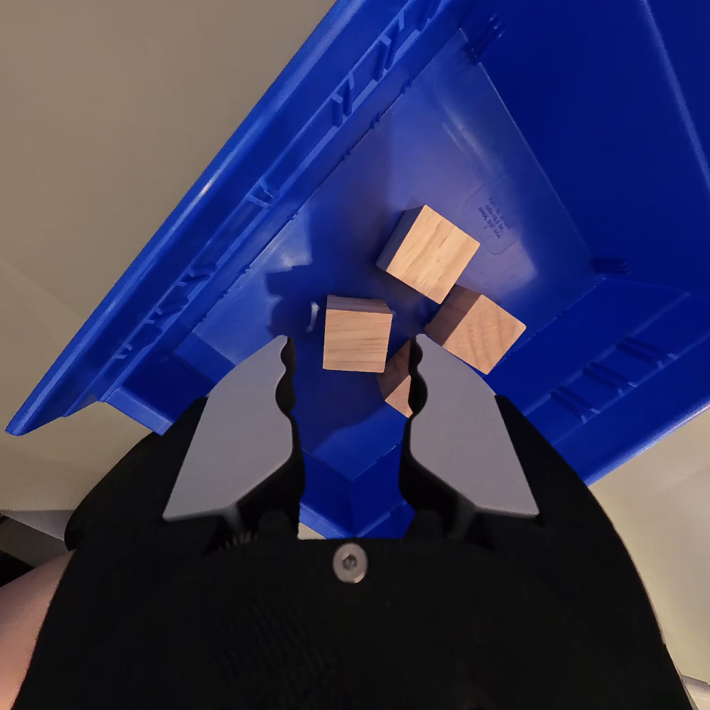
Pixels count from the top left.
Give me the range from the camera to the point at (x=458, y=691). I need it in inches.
Around 1.5 in.
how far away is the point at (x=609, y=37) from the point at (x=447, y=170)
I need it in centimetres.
Around 8.0 cm, point to point.
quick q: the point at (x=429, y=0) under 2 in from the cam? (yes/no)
No.
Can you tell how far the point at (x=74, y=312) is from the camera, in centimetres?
The point at (x=74, y=312) sits about 20.0 cm away.
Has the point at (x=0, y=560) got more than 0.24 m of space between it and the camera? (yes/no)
Yes.
